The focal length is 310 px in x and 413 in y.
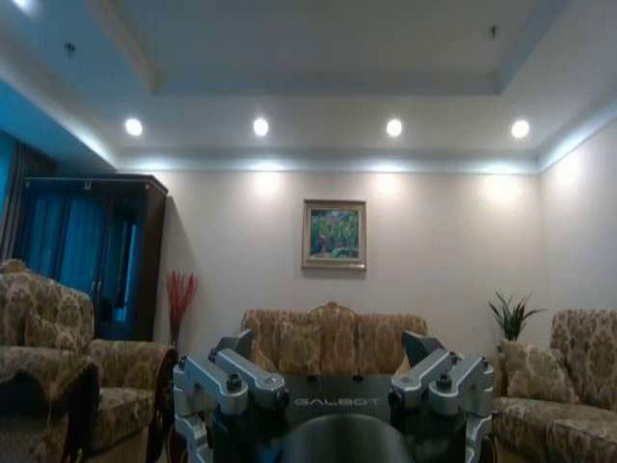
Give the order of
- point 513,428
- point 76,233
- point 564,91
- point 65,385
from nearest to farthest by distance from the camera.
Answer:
point 65,385 → point 513,428 → point 564,91 → point 76,233

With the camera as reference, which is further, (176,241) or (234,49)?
(176,241)

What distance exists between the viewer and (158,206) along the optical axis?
3822 mm

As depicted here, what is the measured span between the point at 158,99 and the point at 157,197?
940 mm

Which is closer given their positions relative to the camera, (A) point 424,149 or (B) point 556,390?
(B) point 556,390

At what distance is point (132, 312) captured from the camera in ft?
11.217

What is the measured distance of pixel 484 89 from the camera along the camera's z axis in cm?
301.2

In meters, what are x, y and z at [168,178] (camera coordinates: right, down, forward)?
(-1.913, -0.571, 4.088)

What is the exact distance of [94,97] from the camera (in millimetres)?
3269

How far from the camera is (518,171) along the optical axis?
12.769 feet

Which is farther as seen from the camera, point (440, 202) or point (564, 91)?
point (440, 202)

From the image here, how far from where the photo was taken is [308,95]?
309.8cm

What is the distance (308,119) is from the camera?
3495 millimetres

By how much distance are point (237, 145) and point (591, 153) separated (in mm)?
3900

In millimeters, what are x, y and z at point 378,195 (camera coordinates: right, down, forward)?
(814, -390, 3919)

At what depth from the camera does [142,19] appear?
8.454 feet

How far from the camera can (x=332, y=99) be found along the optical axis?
319.9 centimetres

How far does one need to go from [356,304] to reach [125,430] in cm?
249.4

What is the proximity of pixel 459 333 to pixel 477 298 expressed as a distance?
0.382 metres

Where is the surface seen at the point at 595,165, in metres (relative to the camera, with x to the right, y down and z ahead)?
(2.790, -0.529, 3.083)

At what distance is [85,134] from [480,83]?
14.023ft

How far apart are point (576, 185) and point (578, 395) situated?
1.960m

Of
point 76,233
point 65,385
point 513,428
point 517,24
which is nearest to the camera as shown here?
point 65,385
